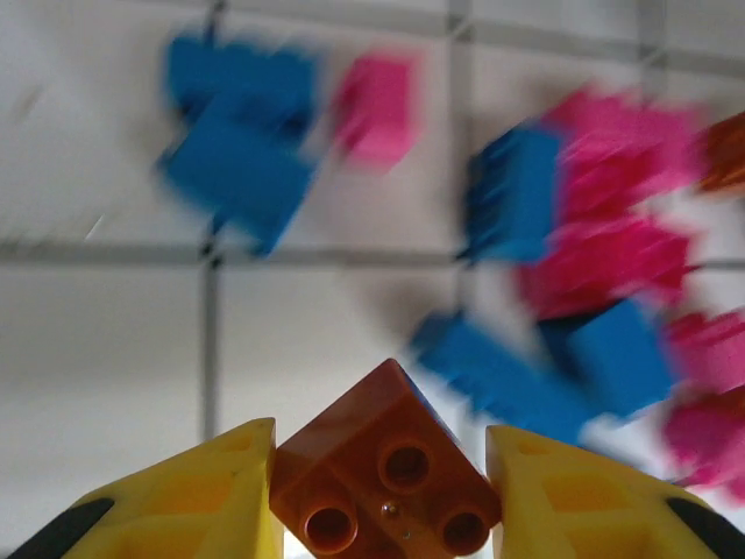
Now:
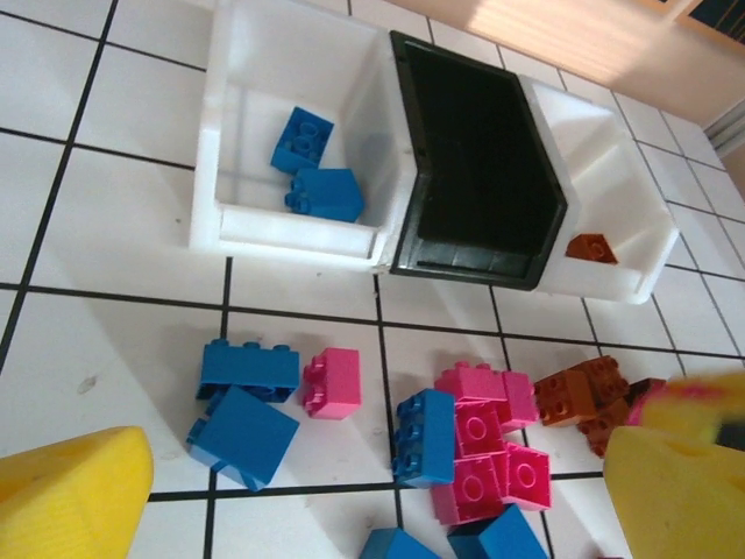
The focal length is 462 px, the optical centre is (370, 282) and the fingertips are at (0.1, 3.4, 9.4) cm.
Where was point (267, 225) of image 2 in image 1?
out of view
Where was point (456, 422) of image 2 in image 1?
[564, 175]
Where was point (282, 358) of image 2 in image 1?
[286, 70]
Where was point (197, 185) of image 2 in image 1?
out of view
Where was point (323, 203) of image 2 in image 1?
out of view
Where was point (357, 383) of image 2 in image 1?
[405, 109]
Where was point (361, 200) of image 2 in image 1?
out of view
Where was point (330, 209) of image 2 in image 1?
out of view
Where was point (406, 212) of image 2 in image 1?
out of view
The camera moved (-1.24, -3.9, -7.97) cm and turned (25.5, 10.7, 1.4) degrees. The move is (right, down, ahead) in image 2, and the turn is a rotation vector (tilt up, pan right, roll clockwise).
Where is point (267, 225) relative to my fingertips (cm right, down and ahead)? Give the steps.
Same point in image 1: out of view, so can't triangulate
Estimated depth ≈ 25.9 cm
Right of the camera = (x - centre x) × depth / focal length = (267 - 370) × 25.9 / 462 = -5.8 cm
Down from the camera = (y - centre y) × depth / focal length = (225 - 282) × 25.9 / 462 = -3.2 cm
From the fingertips = (right, down, depth) - fingertips = (-5.8, -3.2, 25.9) - (0.1, 3.4, 9.4) = (-5.9, -6.6, 16.5) cm
Would closing now pinch that exact spot? no
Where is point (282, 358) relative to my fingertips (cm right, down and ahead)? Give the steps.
Same point in image 1: (286, 70)
Lens distortion: small
Without the rotation = (286, 70) rotated by (-25.5, -10.7, -1.4) degrees = (201, 288)
Shift in x = 201 - 282 = -81 px
Pixels from centre = 201 - 370 = -169 px
Depth = (focal length × move right - pixels from centre × move ahead) / shift = (462 × (-1.24) - (-169) × (-7.97)) / (-81) = (-572.88 - 1346.93) / (-81) = -1919.81 / (-81) = 23.7 cm
Right of the camera = (x - centre x) × depth / focal length = (282 - 370) × 23.7 / 462 = -4.5 cm
Down from the camera = (y - centre y) × depth / focal length = (358 - 282) × 23.7 / 462 = 3.9 cm
From the fingertips = (right, down, depth) - fingertips = (-4.5, 3.9, 23.7) - (0.1, 3.4, 9.4) = (-4.6, 0.5, 14.3) cm
Would closing now pinch that exact spot? no
